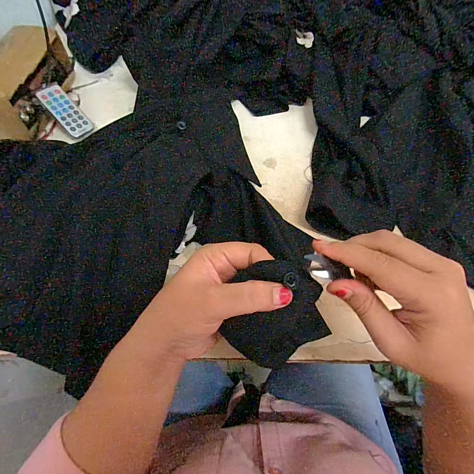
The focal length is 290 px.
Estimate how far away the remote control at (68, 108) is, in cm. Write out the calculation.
Opposite edges: (44, 87), (86, 136)
Actual size across the line of sight ≈ 10.0 cm
Apparent size = √((86 − 44)² + (136 − 87)²) = 65 px
Distance from the camera = focal length × actual size / apparent size = 290 × 10.0 / 65 = 44.6 cm
